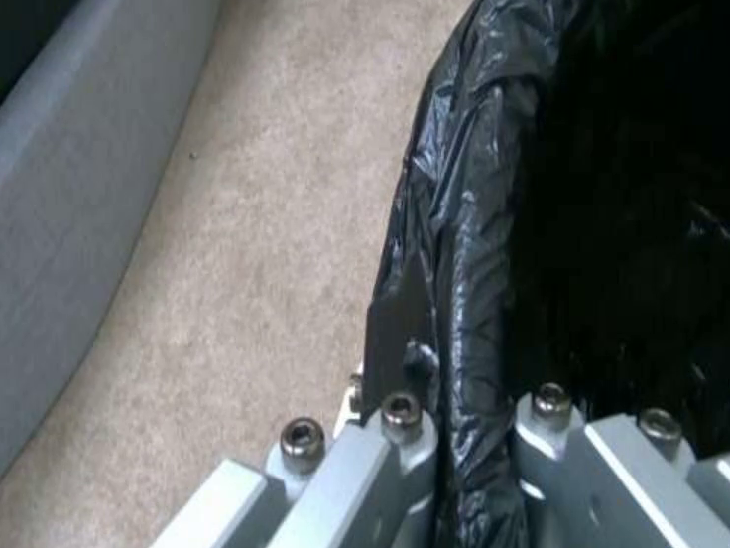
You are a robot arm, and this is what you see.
Can you tell how far the spot at pixel 94,327 is from the camera?
It's 0.539 m away.
Of the two, the spot at pixel 201,420 and the spot at pixel 205,70, which one is farther back?
My answer is the spot at pixel 205,70.
How far back from the lens is the spot at pixel 500,33?
Roughly 0.134 m.
